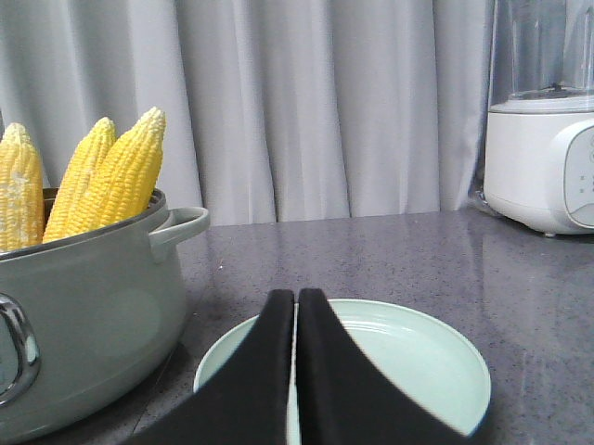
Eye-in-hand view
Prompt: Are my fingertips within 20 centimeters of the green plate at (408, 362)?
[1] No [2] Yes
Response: [1]

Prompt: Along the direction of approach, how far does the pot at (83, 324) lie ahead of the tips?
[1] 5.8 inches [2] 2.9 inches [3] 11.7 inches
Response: [1]

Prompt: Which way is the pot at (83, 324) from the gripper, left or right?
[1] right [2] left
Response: [2]

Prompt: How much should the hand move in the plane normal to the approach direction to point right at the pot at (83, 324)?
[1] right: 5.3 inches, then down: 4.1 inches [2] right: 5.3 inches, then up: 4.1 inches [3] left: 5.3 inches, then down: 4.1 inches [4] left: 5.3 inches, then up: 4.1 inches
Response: [3]

